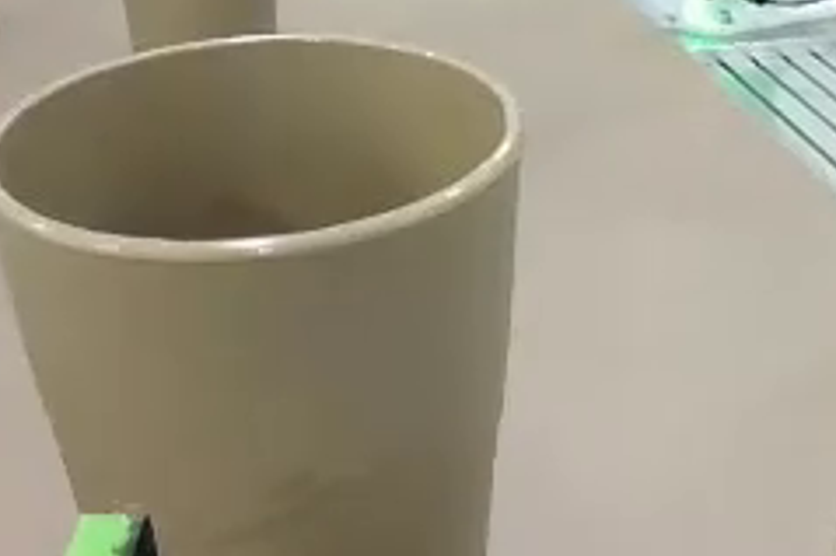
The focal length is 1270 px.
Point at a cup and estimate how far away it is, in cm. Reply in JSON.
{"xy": [253, 400], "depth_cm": 17.1}
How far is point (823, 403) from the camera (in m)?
0.385
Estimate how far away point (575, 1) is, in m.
0.771
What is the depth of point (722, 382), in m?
0.401
